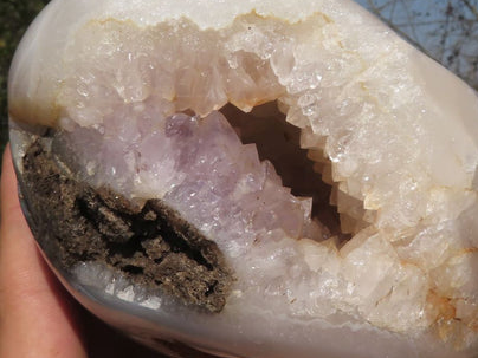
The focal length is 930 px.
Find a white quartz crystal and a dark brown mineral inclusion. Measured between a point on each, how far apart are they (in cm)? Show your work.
White quartz crystal: at (354, 134), depth: about 19.8 cm
Dark brown mineral inclusion: at (120, 233), depth: about 19.2 cm
Offset across the image: about 5.3 cm
Depth offset = 19.8 - 19.2 = 0.6 cm
Straight-line distance = sqrt(offset across the image^2 + depth offset^2) = sqrt(5.3^2 + 0.6^2) = 5.3 cm
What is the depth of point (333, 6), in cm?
20.4
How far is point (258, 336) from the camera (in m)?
0.191
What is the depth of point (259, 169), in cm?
19.5
